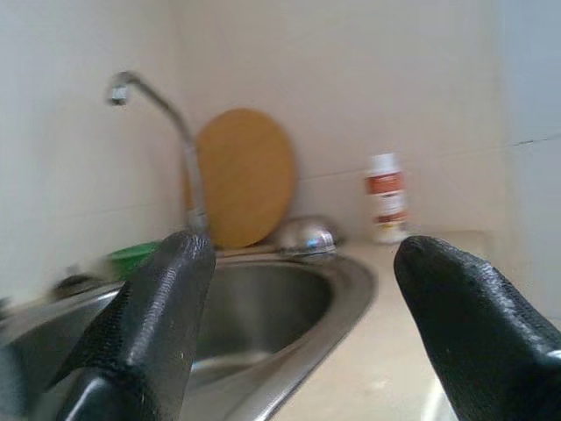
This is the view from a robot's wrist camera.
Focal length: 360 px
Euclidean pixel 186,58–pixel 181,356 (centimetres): 87.3
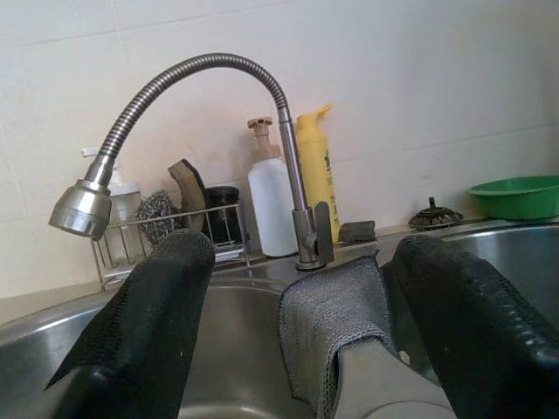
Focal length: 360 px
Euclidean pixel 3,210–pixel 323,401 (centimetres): 52.9
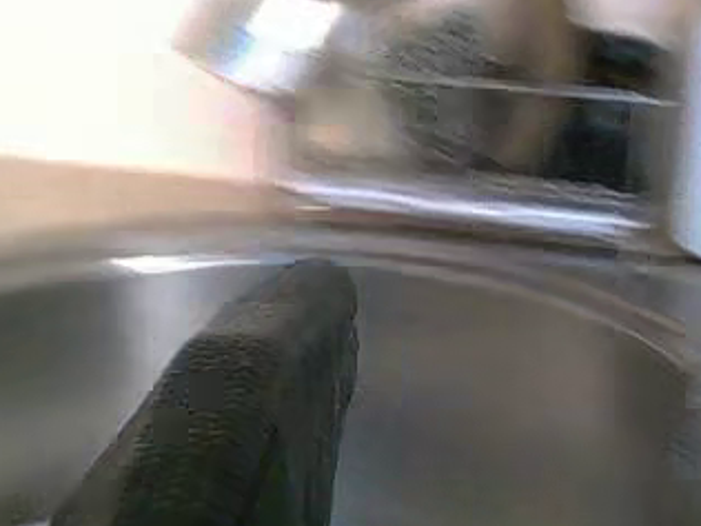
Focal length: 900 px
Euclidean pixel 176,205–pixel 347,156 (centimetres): 10.5
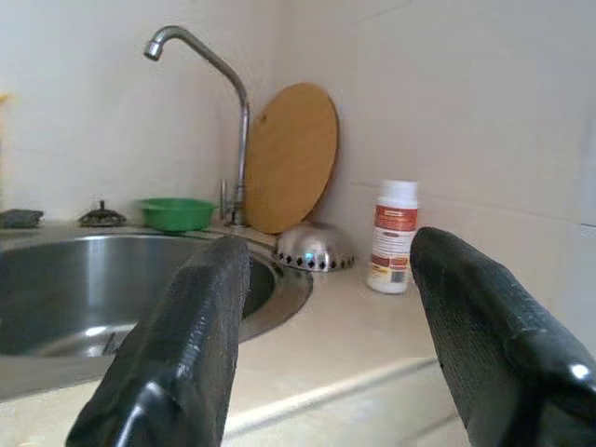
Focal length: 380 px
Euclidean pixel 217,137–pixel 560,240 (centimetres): 62.3
